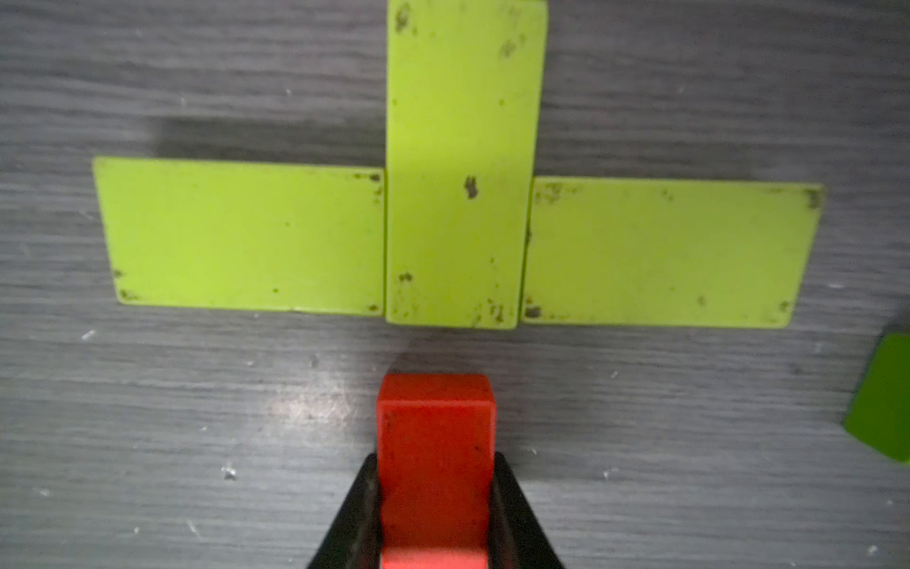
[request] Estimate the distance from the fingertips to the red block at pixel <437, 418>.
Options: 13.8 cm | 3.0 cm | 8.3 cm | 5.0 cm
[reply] 3.0 cm
